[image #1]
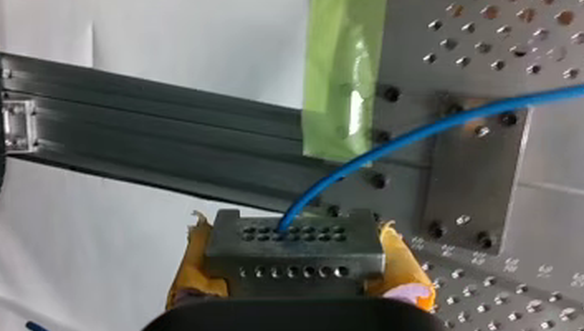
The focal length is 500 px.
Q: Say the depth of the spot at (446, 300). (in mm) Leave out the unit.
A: 347
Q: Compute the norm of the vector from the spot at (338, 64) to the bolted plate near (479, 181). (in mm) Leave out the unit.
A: 118
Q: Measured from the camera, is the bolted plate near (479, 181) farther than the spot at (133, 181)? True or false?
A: false
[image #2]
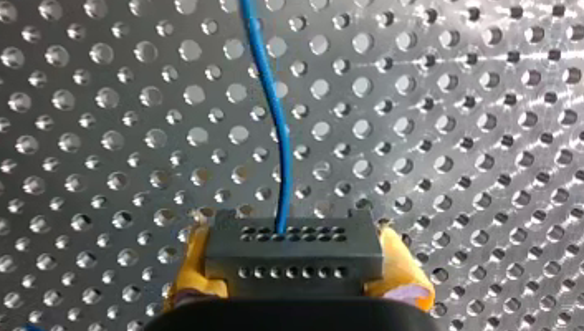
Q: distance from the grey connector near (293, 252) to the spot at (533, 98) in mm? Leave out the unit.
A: 181
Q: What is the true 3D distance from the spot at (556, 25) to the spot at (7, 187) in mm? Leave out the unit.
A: 272
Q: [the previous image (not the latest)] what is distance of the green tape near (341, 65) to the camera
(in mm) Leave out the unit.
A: 334
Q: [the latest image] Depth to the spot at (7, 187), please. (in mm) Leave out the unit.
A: 240
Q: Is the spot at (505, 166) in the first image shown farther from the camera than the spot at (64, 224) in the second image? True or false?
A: true
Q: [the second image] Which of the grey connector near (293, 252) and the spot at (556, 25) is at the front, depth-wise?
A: grey connector near (293, 252)
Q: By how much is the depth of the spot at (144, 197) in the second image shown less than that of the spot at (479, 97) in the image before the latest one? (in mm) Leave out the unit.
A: 63
